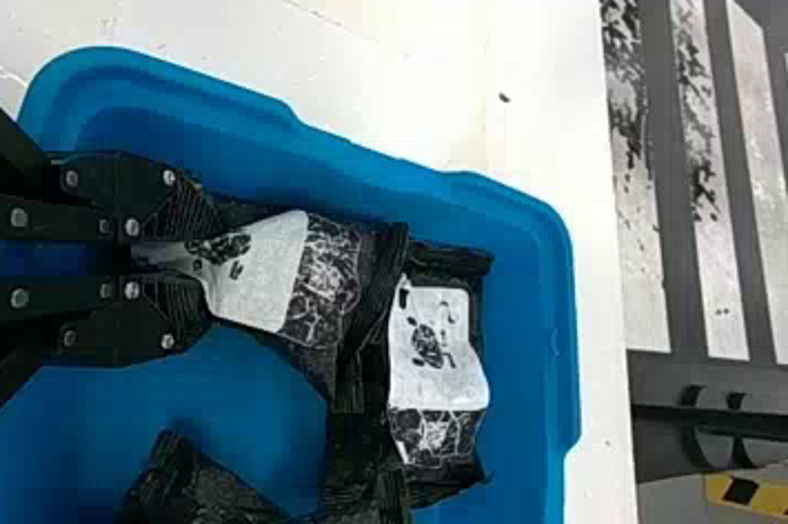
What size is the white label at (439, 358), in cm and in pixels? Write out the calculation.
Actual size ≈ 6.1 cm
Endpoints: (439, 287), (439, 409)
Size in the image = 409 - 287 = 122 px
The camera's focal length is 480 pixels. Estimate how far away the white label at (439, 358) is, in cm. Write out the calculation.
Depth = focal length × actual size / size in the image = 480 × 6.1 / 122 = 24.0 cm
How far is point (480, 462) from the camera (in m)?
0.242
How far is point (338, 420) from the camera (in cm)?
20.2
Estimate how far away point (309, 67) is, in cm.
27.0
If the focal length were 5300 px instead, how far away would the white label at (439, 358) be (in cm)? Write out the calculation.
Depth = focal length × actual size / size in the image = 5300 × 6.1 / 122 = 265.0 cm
